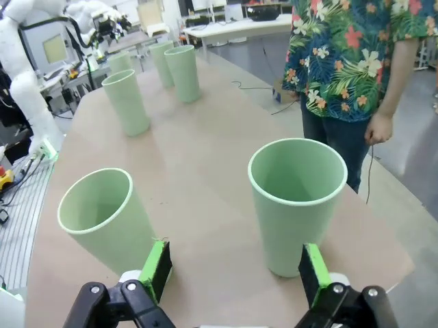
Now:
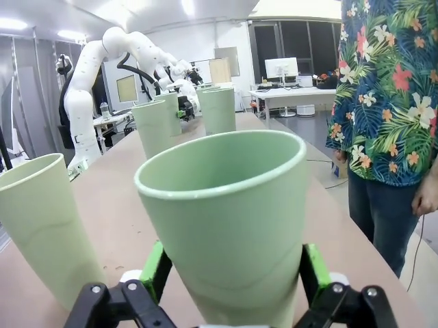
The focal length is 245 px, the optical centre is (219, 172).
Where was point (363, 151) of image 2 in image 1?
[318, 94]
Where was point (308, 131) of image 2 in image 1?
[242, 58]
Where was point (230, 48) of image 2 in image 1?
out of view
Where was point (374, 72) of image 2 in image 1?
[328, 30]
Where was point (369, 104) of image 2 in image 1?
[322, 57]
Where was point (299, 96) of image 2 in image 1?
[236, 32]
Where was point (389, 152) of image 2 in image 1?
[340, 94]
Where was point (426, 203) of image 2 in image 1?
[376, 136]
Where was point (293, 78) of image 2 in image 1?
[222, 7]
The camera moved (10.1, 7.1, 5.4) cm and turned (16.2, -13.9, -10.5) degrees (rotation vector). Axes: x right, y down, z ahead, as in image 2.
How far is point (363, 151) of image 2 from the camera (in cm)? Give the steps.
Same point in image 1: (318, 94)
Lens distortion: too large to triangulate
Depth by eye ≈ 50.5 cm
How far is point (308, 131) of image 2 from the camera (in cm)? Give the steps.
Same point in image 1: (242, 58)
Lens distortion: too large to triangulate
Depth by eye ≈ 398.1 cm
